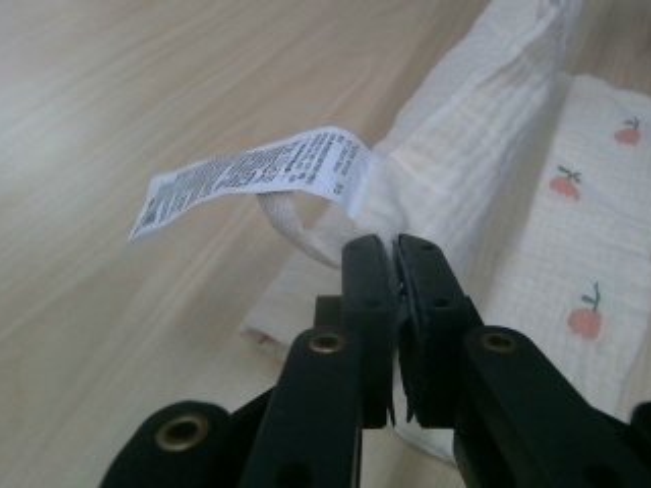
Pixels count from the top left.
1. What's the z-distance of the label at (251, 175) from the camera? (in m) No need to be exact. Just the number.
0.12
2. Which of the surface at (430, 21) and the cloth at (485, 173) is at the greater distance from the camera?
surface at (430, 21)
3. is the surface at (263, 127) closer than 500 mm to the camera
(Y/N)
Y.
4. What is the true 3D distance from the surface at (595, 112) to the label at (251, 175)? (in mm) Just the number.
262
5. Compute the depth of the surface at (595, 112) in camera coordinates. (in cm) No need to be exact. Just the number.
28
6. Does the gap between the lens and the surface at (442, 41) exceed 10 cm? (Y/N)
Y.
